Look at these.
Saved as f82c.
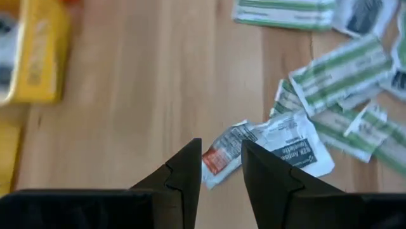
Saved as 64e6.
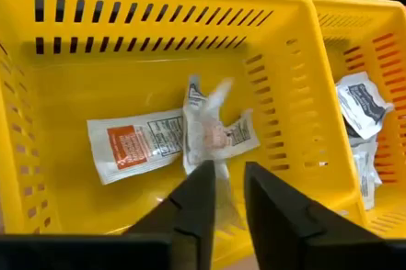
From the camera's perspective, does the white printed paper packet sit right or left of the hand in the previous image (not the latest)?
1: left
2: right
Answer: 2
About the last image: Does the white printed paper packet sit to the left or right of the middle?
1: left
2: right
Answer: 1
